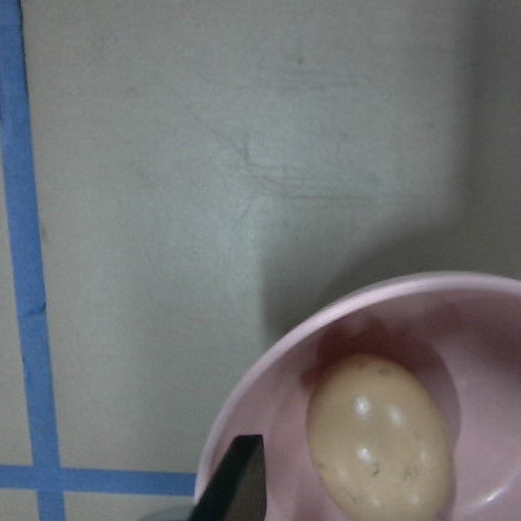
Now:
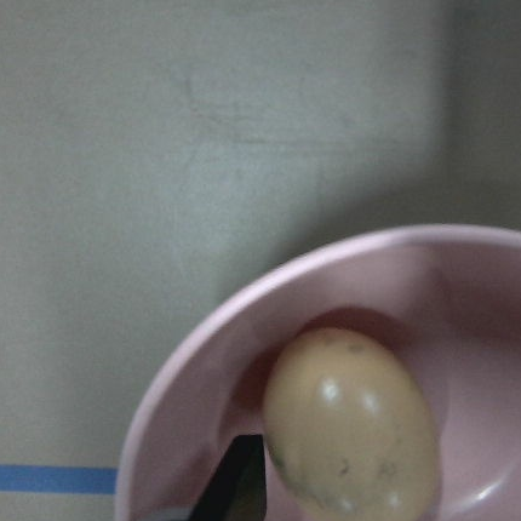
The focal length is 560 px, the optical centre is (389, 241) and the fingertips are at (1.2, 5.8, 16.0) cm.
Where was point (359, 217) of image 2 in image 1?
[386, 259]
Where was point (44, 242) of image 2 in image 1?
[123, 280]
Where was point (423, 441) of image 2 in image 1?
[440, 450]
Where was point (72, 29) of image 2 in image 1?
[153, 107]
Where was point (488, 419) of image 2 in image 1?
[496, 432]
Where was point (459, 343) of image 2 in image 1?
[471, 367]
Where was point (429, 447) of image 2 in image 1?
[445, 455]
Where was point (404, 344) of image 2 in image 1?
[423, 367]
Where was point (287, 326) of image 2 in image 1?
[329, 353]
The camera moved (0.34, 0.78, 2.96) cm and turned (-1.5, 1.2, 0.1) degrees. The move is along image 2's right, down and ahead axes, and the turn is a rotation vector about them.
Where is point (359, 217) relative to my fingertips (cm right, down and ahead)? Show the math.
Same point in image 1: (386, 259)
Lens distortion: small
Corrected for the turn = (386, 259) rotated by (1.5, -1.2, -0.1) degrees = (374, 244)
Parallax in y = 244 - 217 = 27 px
Pixels from centre = 244 - 241 = 3 px
Depth = (focal length * move down - pixels from centre * move ahead) / parallax = (560 * 0.78 - 3 * 2.96) / 27 = (436.8 - 8.88) / 27 = 427.92 / 27 = 15.8 cm
Right of the camera = (x - centre x) * depth / focal length = (359 - 389) * 15.8 / 560 = -0.8 cm
Down from the camera = (y - centre y) * depth / focal length = (217 - 241) * 15.8 / 560 = -0.7 cm
Offset = (right, down, depth) - fingertips = (-0.8, -0.7, 15.8) - (1.2, 5.8, 16.0) = (-2.0, -6.5, -0.2) cm
Is that point where the fingertips would close? no
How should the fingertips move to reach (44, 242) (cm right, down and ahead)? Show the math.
Same point in image 1: (123, 280)
Lens distortion: small
Corrected for the turn = (123, 280) rotated by (1.5, -1.2, -0.1) degrees = (109, 266)
Parallax in x = 109 - 44 = 65 px
Pixels from centre = 109 - 389 = -280 px
Depth = (focal length * move right - pixels from centre * move ahead) / parallax = (560 * 0.34 - (-280) * 2.96) / 65 = (190.4 - (-828.8)) / 65 = 1019.2 / 65 = 15.7 cm
Right of the camera = (x - centre x) * depth / focal length = (44 - 389) * 15.7 / 560 = -9.7 cm
Down from the camera = (y - centre y) * depth / focal length = (242 - 241) * 15.7 / 560 = 0.0 cm
Offset = (right, down, depth) - fingertips = (-9.7, 0.0, 15.7) - (1.2, 5.8, 16.0) = (-10.9, -5.8, -0.3) cm
Is that point where the fingertips would close? no
